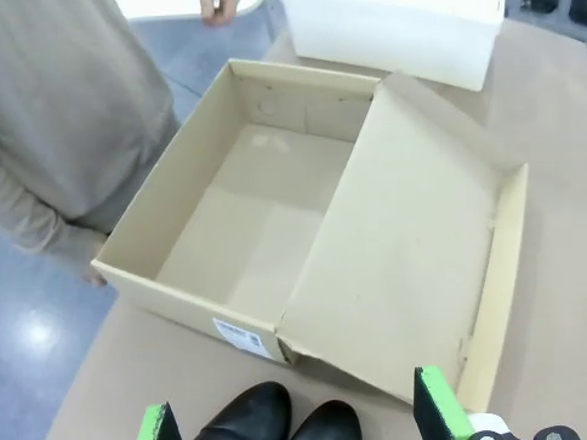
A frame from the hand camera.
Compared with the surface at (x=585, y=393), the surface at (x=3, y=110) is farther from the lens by 7.8 cm.
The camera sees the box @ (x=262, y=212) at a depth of 57.7 cm.
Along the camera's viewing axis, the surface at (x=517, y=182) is 52.7 cm out.
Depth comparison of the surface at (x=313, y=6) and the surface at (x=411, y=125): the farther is the surface at (x=313, y=6).
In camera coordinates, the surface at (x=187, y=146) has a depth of 54.3 cm.
